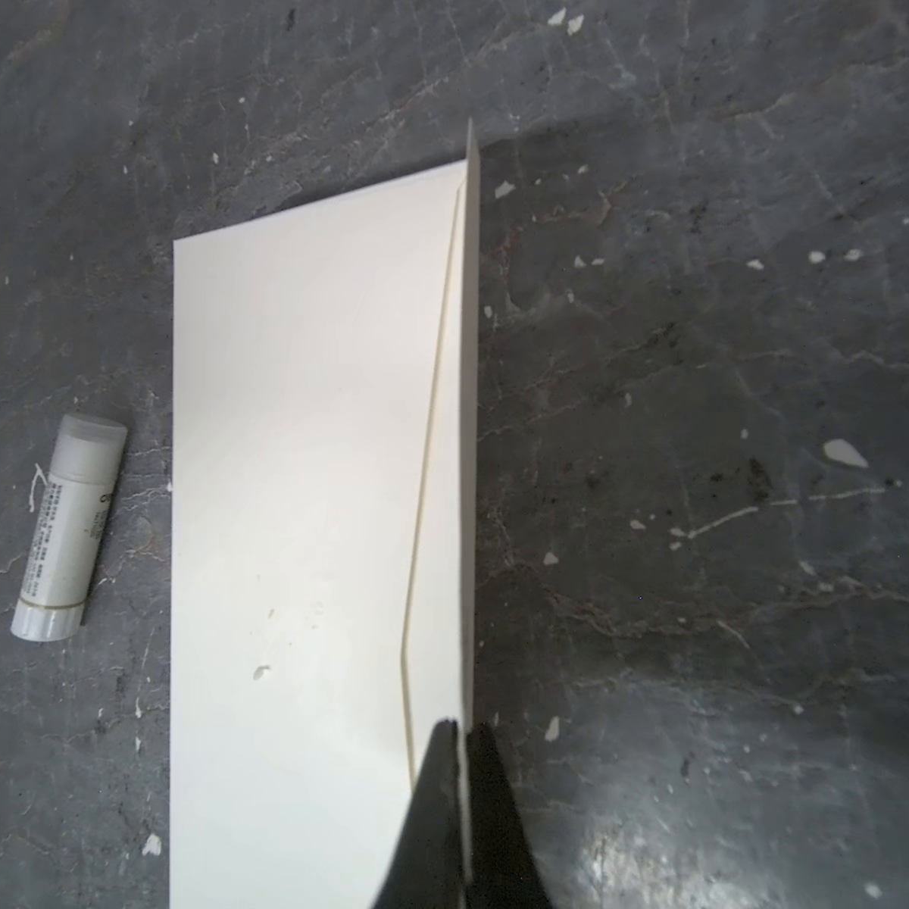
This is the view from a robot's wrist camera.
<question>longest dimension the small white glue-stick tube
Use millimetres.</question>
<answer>99 millimeters</answer>
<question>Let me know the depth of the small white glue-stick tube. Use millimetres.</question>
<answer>230 millimeters</answer>
